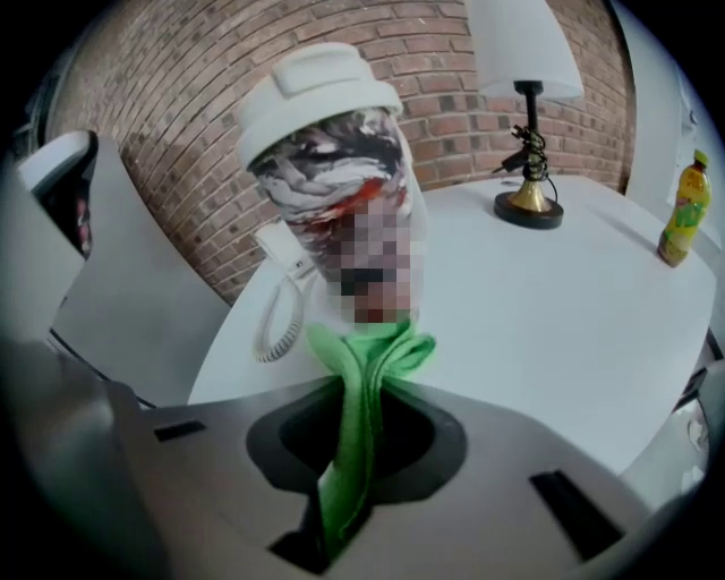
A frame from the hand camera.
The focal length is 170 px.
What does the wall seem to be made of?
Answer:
The wall seems to be made of bricks.
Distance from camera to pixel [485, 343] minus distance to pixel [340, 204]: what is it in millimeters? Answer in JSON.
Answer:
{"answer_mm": 65}
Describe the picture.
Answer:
A fisheye view shows a gripper with a green cloth in front of a white table, with a white-topped object with a mottled print, a lamp and a yellow-green bottle by a brick wall.
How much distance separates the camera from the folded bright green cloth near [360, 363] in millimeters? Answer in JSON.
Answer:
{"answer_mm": 111}
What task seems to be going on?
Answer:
The gripper seems to be handling a folded green cloth at the table, perhaps to move it or wipe something.
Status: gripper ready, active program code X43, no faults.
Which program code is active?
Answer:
The active program code is X43.
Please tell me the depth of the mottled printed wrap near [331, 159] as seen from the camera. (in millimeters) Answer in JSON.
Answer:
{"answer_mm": 52}
